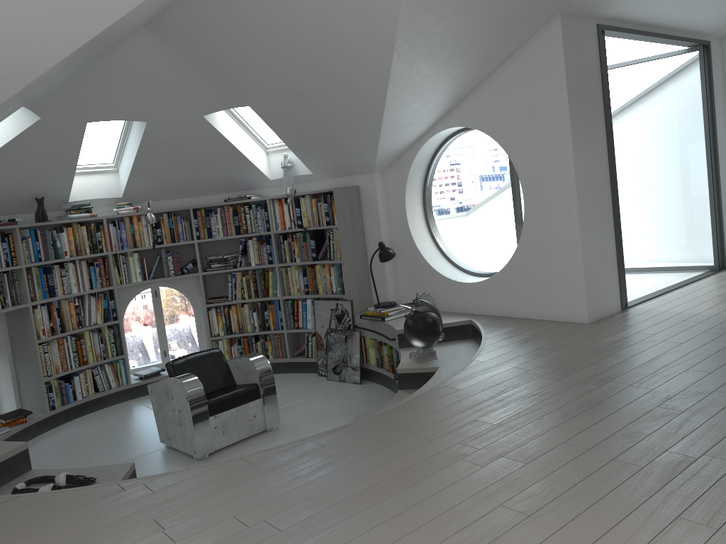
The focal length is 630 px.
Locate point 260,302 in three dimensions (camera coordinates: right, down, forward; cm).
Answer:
(-119, 57, 731)

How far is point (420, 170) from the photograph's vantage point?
21.2 ft

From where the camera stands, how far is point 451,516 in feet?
7.67

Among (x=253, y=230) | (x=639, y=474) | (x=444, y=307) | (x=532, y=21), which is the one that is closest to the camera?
(x=639, y=474)

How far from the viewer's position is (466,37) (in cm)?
467

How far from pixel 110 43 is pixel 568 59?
3.46 m

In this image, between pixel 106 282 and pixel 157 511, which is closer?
pixel 157 511

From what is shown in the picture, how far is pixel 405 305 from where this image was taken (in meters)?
5.14

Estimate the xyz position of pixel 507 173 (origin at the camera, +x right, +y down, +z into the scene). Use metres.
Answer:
(8.07, -4.41, 34.97)

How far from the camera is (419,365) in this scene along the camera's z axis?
507cm

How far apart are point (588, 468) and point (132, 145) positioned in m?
5.66

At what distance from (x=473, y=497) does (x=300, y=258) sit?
4.86 metres

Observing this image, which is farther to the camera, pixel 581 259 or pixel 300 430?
pixel 300 430

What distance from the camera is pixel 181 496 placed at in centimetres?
278

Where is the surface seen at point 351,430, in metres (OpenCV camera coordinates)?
(-0.06, 0.94, 3.33)

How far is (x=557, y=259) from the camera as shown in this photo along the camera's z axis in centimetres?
518

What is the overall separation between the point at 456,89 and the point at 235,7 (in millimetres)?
1979

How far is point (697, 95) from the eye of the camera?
1010 inches

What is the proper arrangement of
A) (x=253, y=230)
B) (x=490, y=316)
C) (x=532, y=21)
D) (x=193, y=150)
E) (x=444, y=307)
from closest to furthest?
1. (x=532, y=21)
2. (x=490, y=316)
3. (x=444, y=307)
4. (x=193, y=150)
5. (x=253, y=230)

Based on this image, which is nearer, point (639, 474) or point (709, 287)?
point (639, 474)

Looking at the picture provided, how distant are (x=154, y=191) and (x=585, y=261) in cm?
480

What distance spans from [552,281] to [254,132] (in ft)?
12.0

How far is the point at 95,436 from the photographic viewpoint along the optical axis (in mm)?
5875
